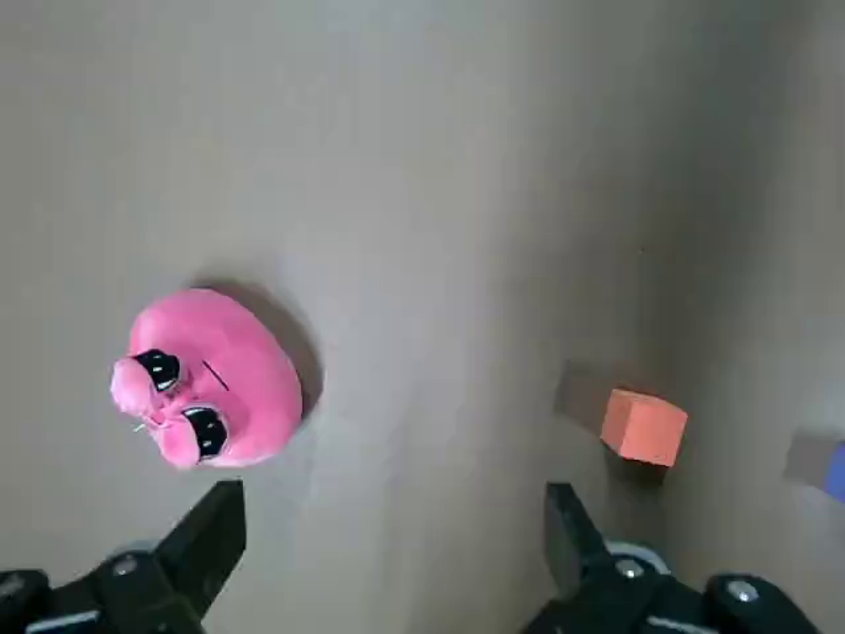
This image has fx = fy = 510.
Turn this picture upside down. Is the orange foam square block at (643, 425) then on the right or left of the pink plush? left
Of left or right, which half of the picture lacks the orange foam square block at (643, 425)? left
